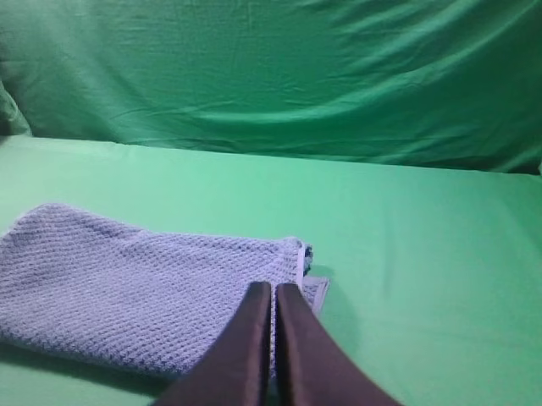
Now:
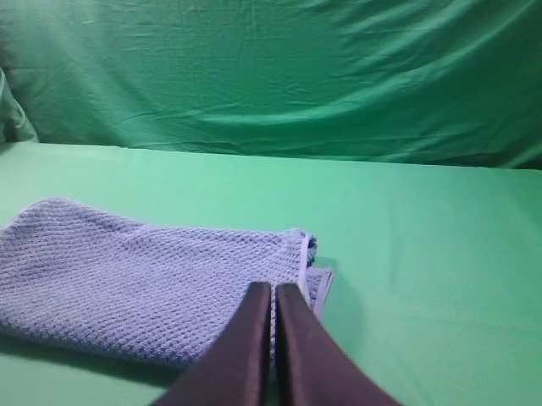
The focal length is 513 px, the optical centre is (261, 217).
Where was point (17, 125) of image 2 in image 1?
[10, 118]
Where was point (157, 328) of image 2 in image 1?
[157, 340]
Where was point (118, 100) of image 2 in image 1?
[113, 94]
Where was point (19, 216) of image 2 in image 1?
[17, 223]
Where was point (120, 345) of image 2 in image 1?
[121, 357]
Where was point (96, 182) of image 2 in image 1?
[92, 181]
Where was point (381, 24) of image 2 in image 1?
[378, 25]
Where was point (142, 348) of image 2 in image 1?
[143, 361]
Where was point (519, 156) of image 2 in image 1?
[512, 160]
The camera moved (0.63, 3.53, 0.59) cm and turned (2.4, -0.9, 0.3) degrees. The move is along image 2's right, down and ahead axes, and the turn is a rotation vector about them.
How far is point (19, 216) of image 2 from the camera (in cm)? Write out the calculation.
Same point in image 1: (17, 223)
Lens distortion: small
Without the rotation = (17, 223) rotated by (-2.4, 0.9, -0.3) degrees = (27, 246)
Shift in y = 246 − 216 = 30 px
Pixels from centre = 246 − 217 = 29 px
Depth = (focal length × move down − pixels from centre × move ahead) / shift = (513 × 3.53 − 29 × 0.59) / 30 = (1810.89 − 17.11) / 30 = 1793.78 / 30 = 59.8 cm
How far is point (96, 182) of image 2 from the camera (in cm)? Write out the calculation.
Same point in image 1: (92, 181)
Lens distortion: small
Without the rotation = (92, 181) rotated by (-2.4, 0.9, -0.3) degrees = (101, 204)
Shift in y = 204 − 182 = 22 px
Pixels from centre = 204 − 217 = -13 px
Depth = (focal length × move down − pixels from centre × move ahead) / shift = (513 × 3.53 − (-13) × 0.59) / 22 = (1810.89 − (-7.67)) / 22 = 1818.56 / 22 = 82.7 cm
